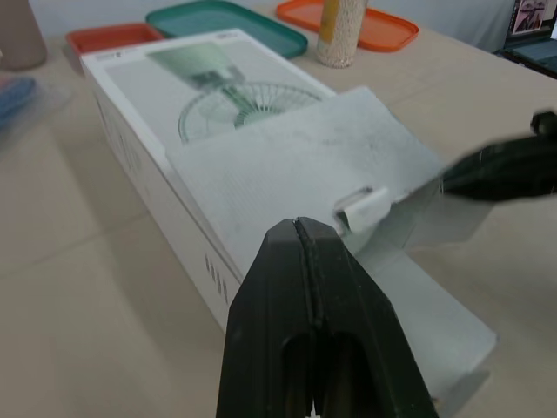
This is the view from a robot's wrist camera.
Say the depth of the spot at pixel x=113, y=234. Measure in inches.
10.0 in
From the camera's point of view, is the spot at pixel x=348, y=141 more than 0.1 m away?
yes
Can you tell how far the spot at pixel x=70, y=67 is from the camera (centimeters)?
43.6 cm
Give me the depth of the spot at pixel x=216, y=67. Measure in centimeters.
26.8 cm
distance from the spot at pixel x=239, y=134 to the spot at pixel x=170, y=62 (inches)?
4.9 in
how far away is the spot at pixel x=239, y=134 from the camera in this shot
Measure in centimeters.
19.1 cm
